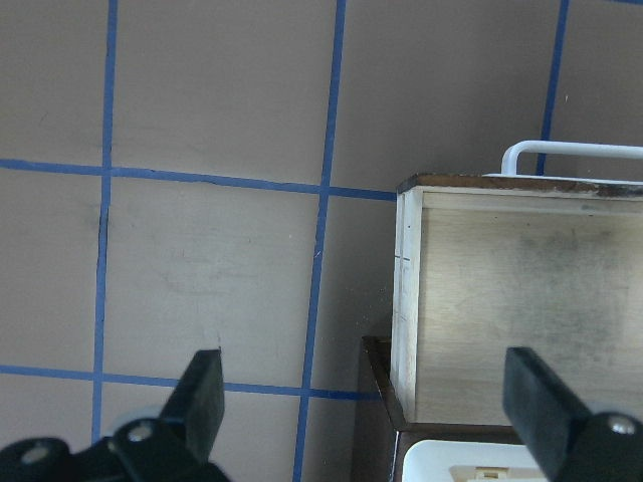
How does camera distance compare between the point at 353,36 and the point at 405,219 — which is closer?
the point at 405,219

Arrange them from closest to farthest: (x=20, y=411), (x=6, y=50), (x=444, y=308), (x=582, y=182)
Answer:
(x=582, y=182)
(x=444, y=308)
(x=6, y=50)
(x=20, y=411)

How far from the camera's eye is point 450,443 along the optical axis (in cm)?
33.1

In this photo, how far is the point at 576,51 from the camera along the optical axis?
0.515 m

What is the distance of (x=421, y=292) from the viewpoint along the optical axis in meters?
0.417

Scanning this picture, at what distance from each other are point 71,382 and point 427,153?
18.90 inches

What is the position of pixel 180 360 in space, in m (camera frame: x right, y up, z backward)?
(-0.171, -0.139, -0.537)

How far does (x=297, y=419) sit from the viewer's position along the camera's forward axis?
0.550 meters

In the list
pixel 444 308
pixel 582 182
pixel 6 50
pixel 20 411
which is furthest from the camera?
pixel 20 411

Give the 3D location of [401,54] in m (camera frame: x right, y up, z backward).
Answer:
(0.078, 0.200, -0.509)

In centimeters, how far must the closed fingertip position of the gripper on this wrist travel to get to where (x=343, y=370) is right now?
40.3

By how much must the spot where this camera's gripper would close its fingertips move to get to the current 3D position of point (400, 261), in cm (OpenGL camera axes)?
(5.1, 1.9, -25.5)

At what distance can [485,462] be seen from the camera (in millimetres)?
315

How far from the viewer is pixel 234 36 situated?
50.1 centimetres

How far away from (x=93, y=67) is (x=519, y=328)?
503mm

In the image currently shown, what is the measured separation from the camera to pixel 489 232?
42.0 centimetres

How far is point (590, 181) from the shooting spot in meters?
0.359

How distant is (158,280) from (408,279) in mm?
293

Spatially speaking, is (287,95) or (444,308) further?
(287,95)

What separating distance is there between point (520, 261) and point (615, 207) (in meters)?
0.094

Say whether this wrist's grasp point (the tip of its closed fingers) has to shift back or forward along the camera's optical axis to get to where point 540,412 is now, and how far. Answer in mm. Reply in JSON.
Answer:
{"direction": "back", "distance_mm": 41}

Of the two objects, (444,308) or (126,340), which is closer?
(444,308)

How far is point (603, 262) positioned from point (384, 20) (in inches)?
12.92

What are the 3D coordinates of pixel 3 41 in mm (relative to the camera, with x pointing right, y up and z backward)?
(-345, 210, -493)

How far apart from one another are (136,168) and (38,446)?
1.515 ft

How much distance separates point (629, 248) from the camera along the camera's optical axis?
0.425m

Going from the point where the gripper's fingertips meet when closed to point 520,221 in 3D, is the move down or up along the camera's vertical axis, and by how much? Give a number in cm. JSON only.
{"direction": "up", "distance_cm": 5.5}
